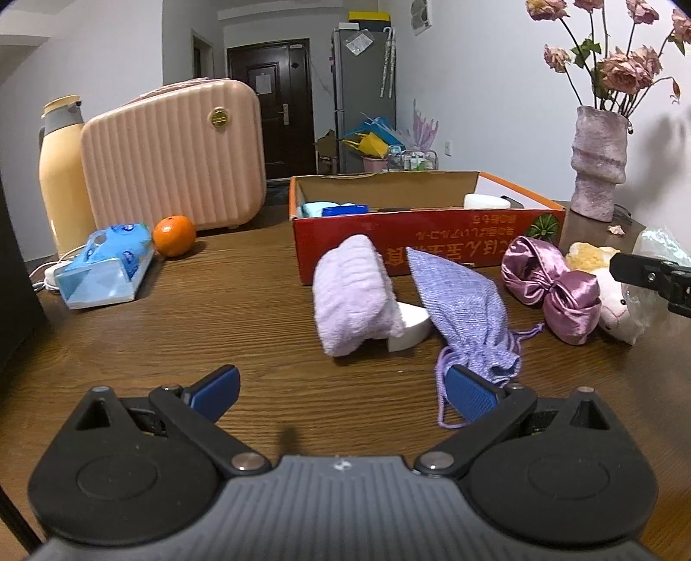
[request] How far into the scene is point (302,96), counting from the camera?
[reply] It's roughly 159.0 inches from the lens.
[request] Estimate the camera's range to the white foam block seen at (410,330).
[reply] About 9.1 inches from the camera.
[request] What's the z-distance of point (403,220) from the camera?
[reply] Estimated at 11.8 inches.
[request] Please give distance of the white foam block seen at (410,330) from the lavender drawstring pouch seen at (462,306).
[reply] Roughly 1.7 inches.
